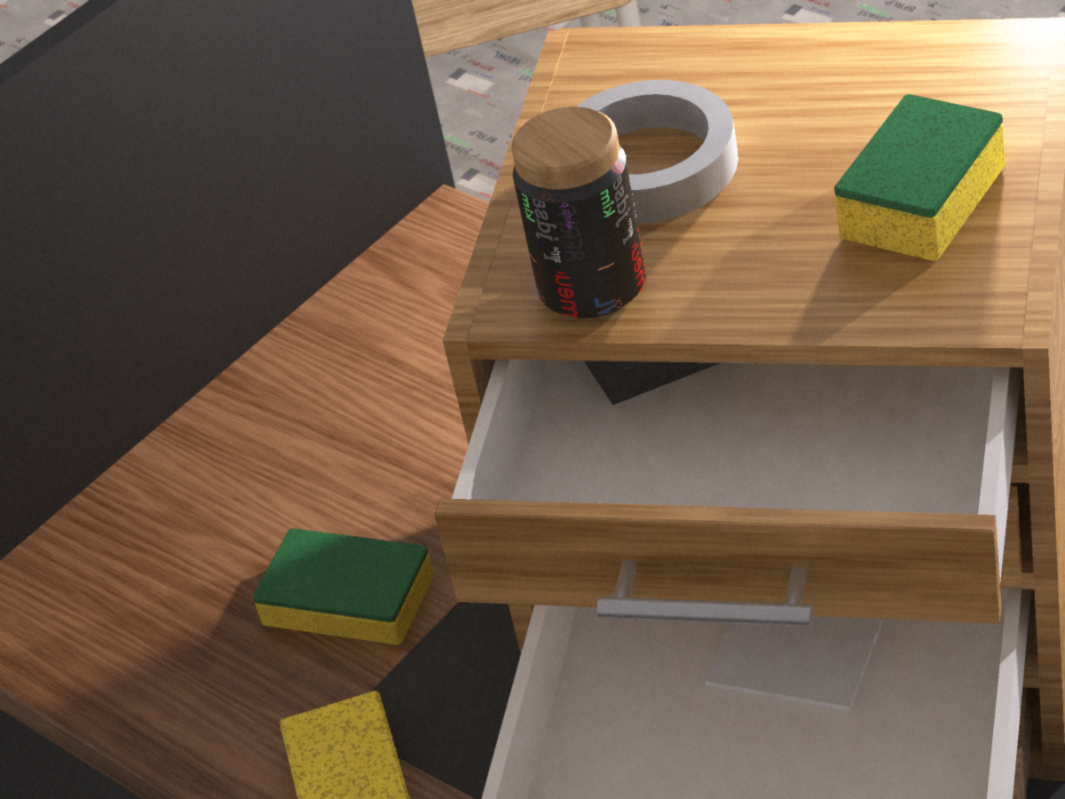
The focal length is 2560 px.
- Which sits closer to the camera, the sponge at pixel column 344, row 586 or the jar at pixel column 578, row 212, in this frame?
= jar
- From this vantage point, how far off is pixel column 591, row 454 in metres? Just the number.
= 1.43
- how far apart the sponge at pixel column 344, row 586 and the jar at pixel column 578, row 212
In metres, please. Just the number.
= 0.48
- i need the depth for pixel column 656, row 625
In metres, please. Just the number.
= 1.56
- I need to know if pixel column 824, row 693 is closer than 0.9 meters to the camera. (Y/N)
= N
- Measured from the camera, is pixel column 99, row 427 farther than pixel column 857, row 648? (Y/N)
= Y
